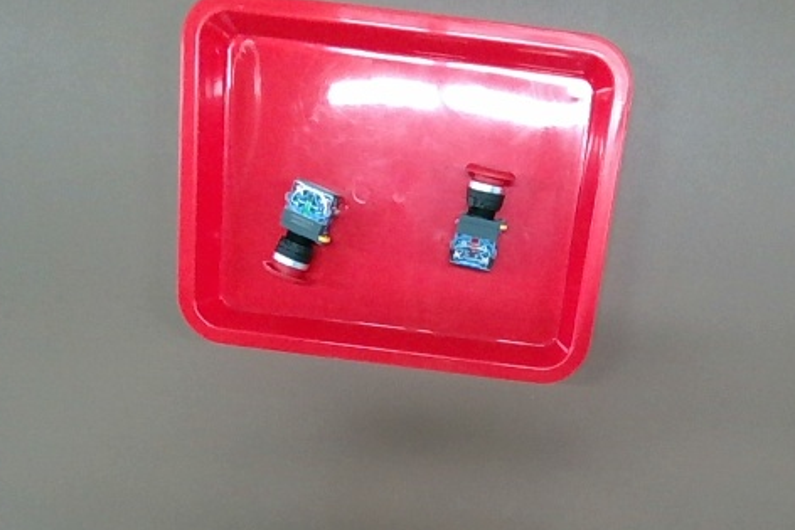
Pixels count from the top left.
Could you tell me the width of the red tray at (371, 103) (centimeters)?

33.1 centimeters

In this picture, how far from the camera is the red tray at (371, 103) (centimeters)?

51.0 centimeters

